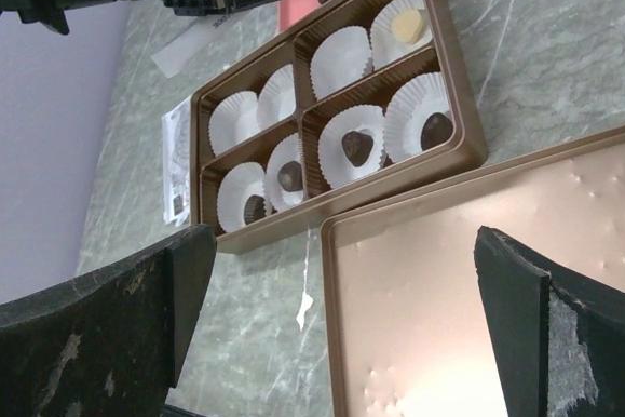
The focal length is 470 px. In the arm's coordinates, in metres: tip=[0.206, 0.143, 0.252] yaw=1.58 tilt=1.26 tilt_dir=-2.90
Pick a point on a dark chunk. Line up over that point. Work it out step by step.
Dark chunk: pixel (437, 126)
Spot straight below the gripper: (556, 288)
Error right in the image ≈ -0.075 m
Error up in the image ≈ 0.138 m
Image right, in the arm's axes = (cos(yaw), sin(yaw)) = (cos(1.58), sin(1.58)) = (-0.009, 1.000)
Image up, in the arm's axes = (-sin(yaw), cos(yaw)) = (-1.000, -0.009)
Move = error right × image right + error up × image up = -0.075 × (-0.009, 1.000) + 0.138 × (-1.000, -0.009) = (-0.137, -0.076) m
Goal = tip + move = (0.206, 0.143) + (-0.137, -0.076) = (0.069, 0.067) m
Distance to move = √((-0.137)² + (-0.076)²) = 0.157 m
Lined up before the move (within 0.02 m)? 0.157 ≥ 0.02, so no
